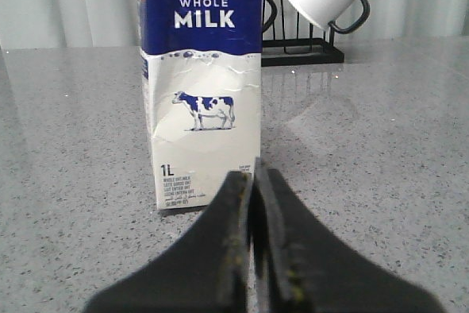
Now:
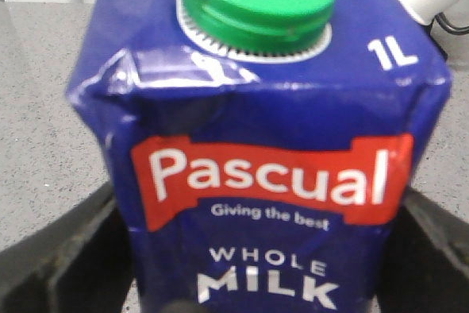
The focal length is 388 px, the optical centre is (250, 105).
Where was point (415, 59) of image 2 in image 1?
out of view
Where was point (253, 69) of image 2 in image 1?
out of view
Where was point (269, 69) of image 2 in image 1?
out of view
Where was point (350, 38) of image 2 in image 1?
out of view
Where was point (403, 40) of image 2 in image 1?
out of view
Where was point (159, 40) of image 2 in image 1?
out of view
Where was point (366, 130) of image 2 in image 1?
out of view
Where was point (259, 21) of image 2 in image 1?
out of view
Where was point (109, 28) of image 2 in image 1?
out of view
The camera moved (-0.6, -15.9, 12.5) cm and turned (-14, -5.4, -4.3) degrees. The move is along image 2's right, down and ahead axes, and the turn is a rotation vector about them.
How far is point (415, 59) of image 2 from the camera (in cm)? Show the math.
Same point in image 1: out of view, so can't triangulate
Depth by eye: about 6.2 cm
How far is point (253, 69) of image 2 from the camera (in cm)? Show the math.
Same point in image 1: out of view, so can't triangulate
Depth by eye: about 6.0 cm
